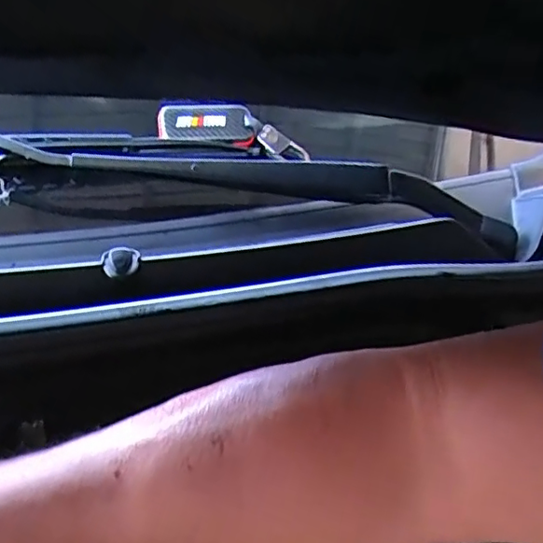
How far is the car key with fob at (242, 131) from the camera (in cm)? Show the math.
Edges: (157, 125), (306, 151)
Real size: about 13.0 cm
Size in pixels = sqrt((306 - 157)^2 + (151 - 125)^2) = 151 px
Focal length: about 580 px
Depth = focal length * real size / size in pixels = 580 * 13.0 / 151 = 49.9 cm
